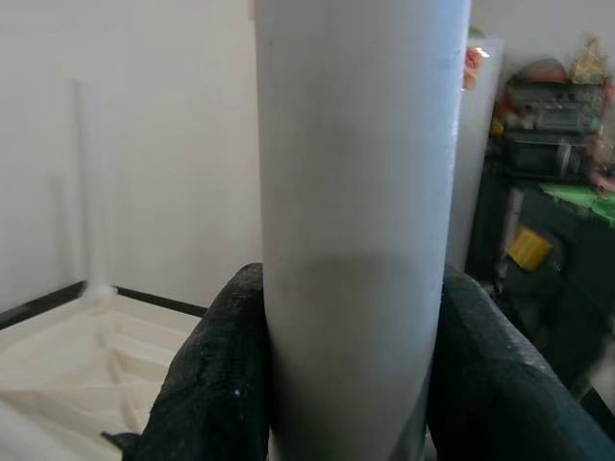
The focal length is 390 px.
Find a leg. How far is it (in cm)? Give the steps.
Position in the image: (356, 241)
Edges: (262, 230), (447, 230)
Size in the image = 447 - 262 = 185 px
Actual size ~ 3.0 cm
Distance = focal length * actual size / size in the image = 390 * 3.0 / 185 = 6.3 cm
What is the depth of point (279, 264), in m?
0.063
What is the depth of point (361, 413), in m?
0.063
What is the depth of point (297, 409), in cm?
6.7
